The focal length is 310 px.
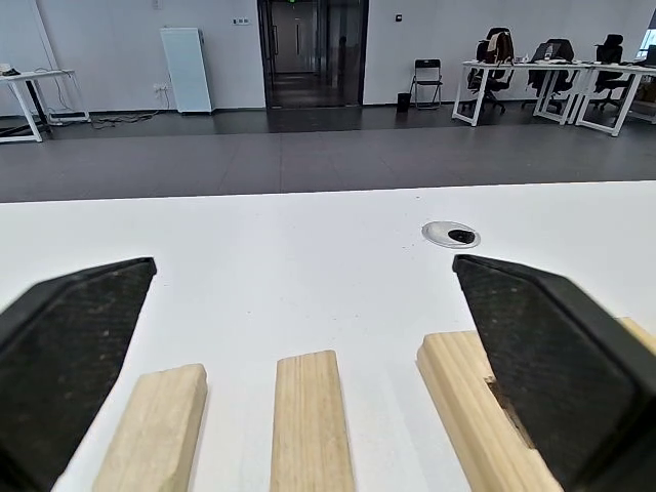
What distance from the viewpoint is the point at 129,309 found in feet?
0.28

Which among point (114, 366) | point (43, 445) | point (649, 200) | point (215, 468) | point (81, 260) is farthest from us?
point (649, 200)

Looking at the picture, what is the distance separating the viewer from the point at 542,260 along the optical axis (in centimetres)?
31.4

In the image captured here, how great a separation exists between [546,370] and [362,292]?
211 mm

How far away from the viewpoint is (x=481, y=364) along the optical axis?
17.7cm

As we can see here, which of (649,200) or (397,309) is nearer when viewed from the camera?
(397,309)

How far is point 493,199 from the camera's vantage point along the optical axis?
0.44m

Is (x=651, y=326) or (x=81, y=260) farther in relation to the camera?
(x=81, y=260)

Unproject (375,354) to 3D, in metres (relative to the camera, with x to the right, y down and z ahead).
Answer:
(0.037, 0.068, 0.214)

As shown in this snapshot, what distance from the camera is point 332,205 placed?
427mm

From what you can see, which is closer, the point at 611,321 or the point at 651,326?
the point at 611,321

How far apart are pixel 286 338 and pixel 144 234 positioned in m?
0.24

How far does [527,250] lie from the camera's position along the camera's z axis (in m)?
0.33

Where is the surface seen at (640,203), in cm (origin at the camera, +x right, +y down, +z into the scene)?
(44.5, -7.2, 43.0)

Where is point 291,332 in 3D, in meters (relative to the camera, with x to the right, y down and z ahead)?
(-0.023, 0.058, 0.232)

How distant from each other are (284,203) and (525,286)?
39.0 cm

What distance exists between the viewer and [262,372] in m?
0.20

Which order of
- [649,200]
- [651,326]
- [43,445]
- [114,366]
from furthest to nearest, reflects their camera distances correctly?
1. [649,200]
2. [651,326]
3. [114,366]
4. [43,445]

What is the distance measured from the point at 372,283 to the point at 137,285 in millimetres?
218

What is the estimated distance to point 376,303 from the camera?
259mm

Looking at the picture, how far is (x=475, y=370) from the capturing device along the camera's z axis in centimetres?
17.4

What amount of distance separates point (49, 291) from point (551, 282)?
0.333 feet

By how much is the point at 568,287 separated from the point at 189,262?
1.018 feet
